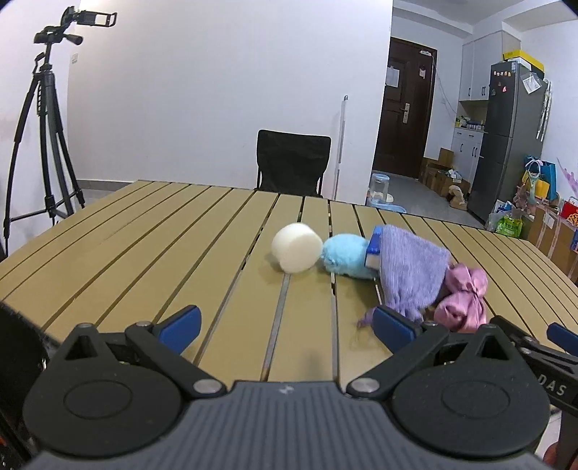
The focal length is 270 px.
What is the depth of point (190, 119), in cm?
170.6
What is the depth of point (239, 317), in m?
0.266
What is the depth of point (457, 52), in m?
2.805
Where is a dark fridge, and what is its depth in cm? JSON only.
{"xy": [509, 137], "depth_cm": 180.3}
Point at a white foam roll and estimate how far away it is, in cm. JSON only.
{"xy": [297, 247], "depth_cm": 32.9}
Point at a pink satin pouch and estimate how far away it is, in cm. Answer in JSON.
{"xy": [464, 297], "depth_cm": 24.3}
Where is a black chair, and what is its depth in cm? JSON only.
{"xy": [293, 161], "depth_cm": 129.0}
